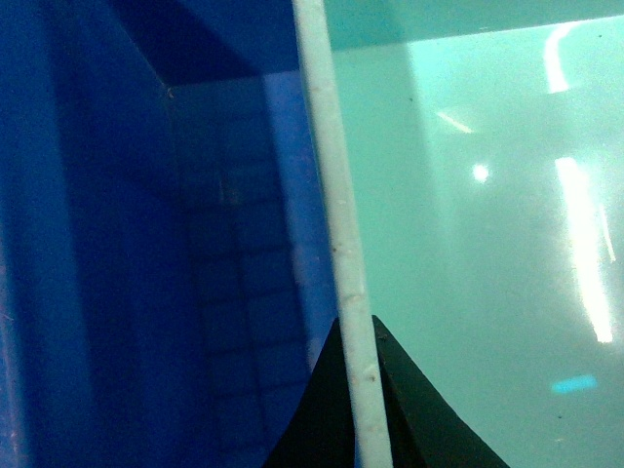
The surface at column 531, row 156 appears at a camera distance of 15.6 cm.
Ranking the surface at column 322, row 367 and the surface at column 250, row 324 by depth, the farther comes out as the surface at column 250, row 324.
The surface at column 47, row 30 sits 10.7 cm from the camera.
